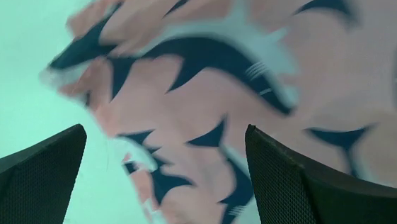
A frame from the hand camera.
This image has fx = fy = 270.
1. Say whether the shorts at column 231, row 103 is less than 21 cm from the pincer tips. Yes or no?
yes
